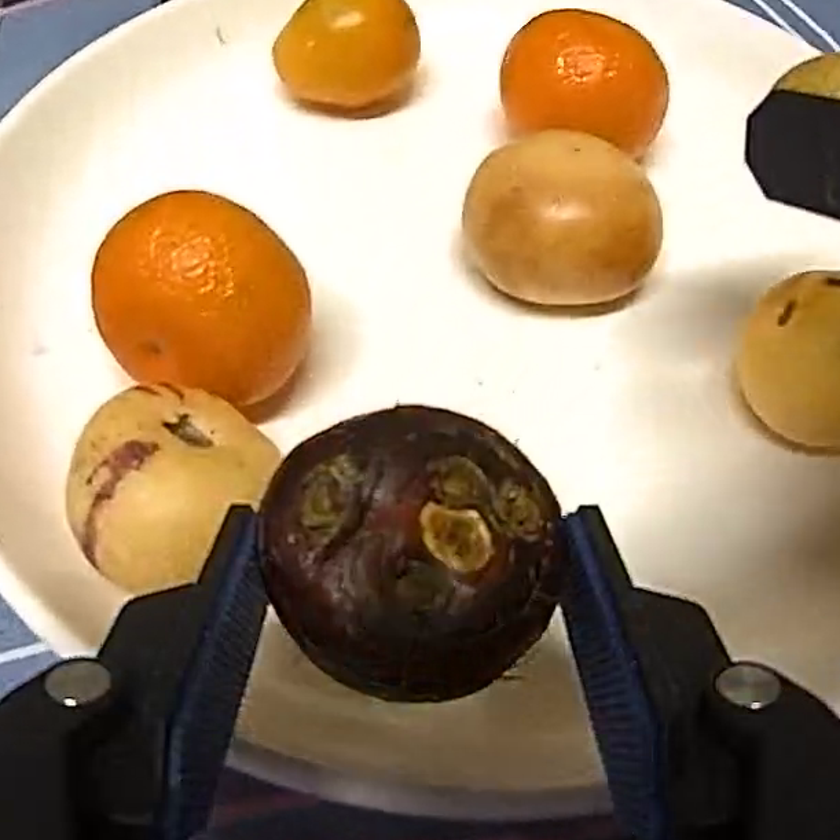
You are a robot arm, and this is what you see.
From the lens, the yellow-green fruit at pixel (825, 345) is about 149 mm away.
To grasp the large dark fruit at pixel (406, 531), the gripper must open about 40 mm.
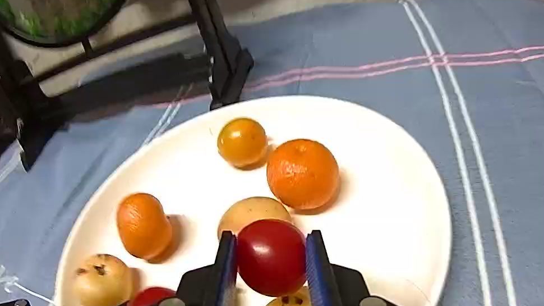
From the lens, the white plate is about 190 mm away.
To grasp the orange at pixel (301, 168), the gripper must open about 45 mm.
